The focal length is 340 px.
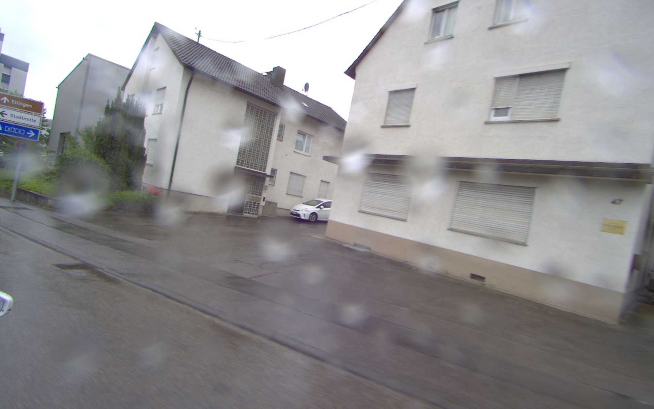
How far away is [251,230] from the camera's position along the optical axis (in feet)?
44.7

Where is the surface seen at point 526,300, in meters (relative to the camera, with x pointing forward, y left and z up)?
(8.42, -4.95, -2.10)

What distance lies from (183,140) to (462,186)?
43.6 feet

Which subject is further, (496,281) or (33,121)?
(33,121)

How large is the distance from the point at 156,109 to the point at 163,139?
10.3ft

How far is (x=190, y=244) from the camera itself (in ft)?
30.5

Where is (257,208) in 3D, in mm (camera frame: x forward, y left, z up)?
(20261, 4316, 334)

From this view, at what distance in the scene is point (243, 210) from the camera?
19.7 m

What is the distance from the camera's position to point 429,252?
10801 mm

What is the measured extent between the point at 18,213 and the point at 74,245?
5750 millimetres

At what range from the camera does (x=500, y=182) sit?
949 cm

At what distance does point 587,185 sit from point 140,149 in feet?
57.4

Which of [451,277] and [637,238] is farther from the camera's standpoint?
[451,277]

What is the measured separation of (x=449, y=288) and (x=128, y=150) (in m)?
15.4

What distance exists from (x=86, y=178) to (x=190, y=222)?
4.46 meters

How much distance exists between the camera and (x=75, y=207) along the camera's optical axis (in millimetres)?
13163

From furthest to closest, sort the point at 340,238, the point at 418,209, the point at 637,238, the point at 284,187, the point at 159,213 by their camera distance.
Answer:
the point at 284,187 → the point at 159,213 → the point at 340,238 → the point at 418,209 → the point at 637,238

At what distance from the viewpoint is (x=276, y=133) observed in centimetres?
2030

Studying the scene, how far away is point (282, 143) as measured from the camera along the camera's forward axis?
21.7 m

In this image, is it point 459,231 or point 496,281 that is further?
point 459,231

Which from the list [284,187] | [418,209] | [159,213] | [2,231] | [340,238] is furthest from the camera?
[284,187]

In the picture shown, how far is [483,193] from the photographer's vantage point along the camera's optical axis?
9.83m

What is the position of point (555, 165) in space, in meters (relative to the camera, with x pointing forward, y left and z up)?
(8.60, -5.81, 1.19)
